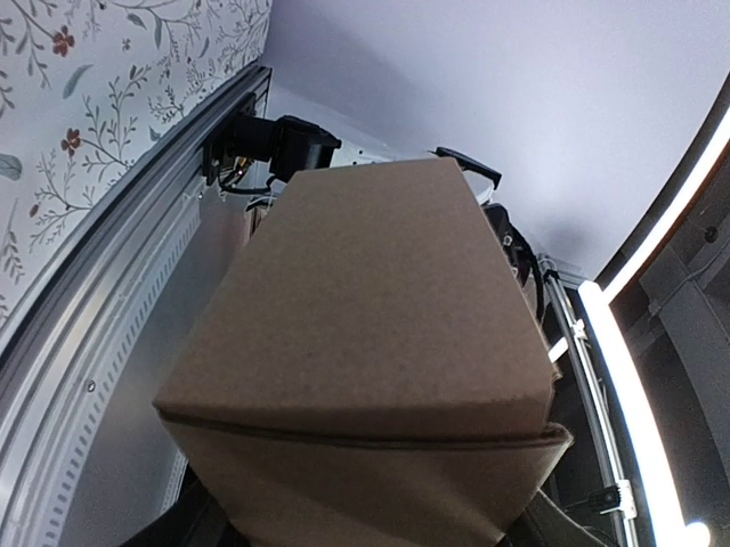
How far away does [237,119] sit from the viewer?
50.6 cm

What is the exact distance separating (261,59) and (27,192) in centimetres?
58.9

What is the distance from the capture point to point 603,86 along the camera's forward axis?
60.4cm

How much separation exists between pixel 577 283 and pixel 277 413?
103.9 cm

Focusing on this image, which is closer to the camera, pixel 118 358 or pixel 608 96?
pixel 118 358

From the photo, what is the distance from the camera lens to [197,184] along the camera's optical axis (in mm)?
447

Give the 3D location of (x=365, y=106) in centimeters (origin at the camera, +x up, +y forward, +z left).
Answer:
(30.4, 69.0, -0.8)

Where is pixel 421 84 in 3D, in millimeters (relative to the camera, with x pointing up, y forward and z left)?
(335, 653, -110)

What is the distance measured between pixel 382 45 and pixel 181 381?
69.1cm

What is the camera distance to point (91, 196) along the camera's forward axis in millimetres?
223

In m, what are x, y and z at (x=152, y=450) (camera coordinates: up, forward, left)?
(-0.244, 0.428, 0.279)

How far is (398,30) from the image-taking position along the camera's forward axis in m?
0.585

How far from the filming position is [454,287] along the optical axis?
0.067 meters

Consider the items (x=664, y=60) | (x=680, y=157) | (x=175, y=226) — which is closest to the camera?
(x=175, y=226)

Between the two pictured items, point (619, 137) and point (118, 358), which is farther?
point (619, 137)

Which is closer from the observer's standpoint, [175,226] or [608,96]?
[175,226]

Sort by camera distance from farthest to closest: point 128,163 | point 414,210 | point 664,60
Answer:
1. point 664,60
2. point 128,163
3. point 414,210

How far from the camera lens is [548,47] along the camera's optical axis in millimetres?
573

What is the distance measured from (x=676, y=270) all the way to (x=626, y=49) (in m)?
1.954

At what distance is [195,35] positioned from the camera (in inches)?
12.05

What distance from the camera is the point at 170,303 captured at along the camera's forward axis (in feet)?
1.448

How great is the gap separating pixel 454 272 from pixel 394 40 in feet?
2.177

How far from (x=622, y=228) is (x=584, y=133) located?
30.2cm
